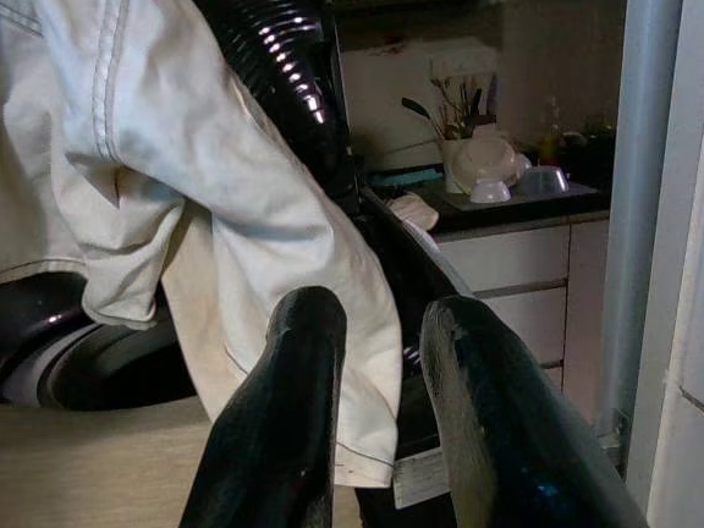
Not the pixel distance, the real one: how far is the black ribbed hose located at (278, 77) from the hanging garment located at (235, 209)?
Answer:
38.2 centimeters
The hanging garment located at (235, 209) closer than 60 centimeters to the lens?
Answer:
yes
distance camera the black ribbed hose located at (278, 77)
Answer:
60.4 centimeters
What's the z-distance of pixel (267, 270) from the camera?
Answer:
29.6 centimeters
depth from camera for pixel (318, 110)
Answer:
63.2 centimeters
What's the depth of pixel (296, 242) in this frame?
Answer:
28.8 centimeters
